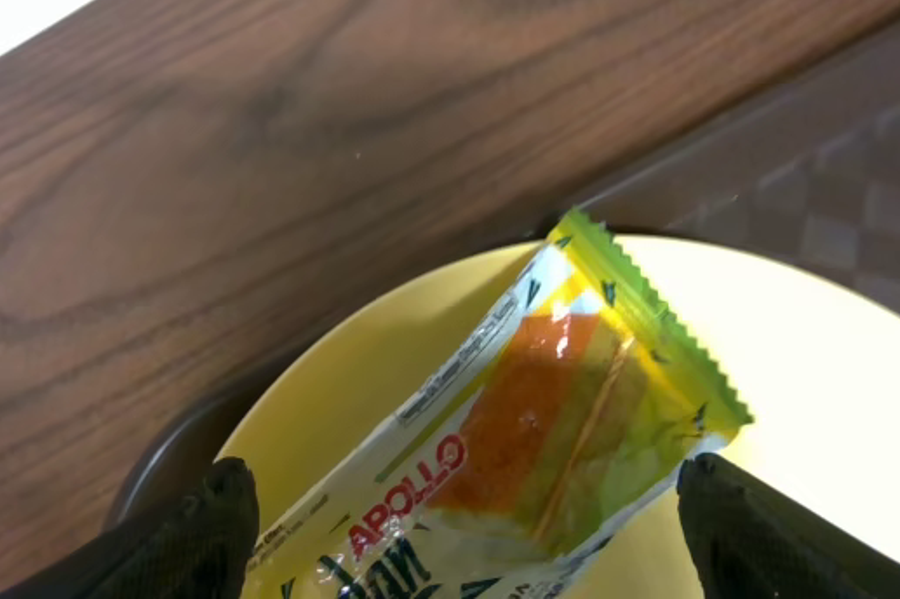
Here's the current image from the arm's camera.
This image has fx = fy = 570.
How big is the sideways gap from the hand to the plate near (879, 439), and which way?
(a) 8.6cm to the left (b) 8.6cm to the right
b
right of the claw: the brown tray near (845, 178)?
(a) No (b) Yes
b
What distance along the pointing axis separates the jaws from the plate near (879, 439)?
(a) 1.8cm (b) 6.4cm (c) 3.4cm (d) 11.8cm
a
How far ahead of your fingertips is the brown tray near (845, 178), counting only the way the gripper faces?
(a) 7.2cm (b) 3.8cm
a
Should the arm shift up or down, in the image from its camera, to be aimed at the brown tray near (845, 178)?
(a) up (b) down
a
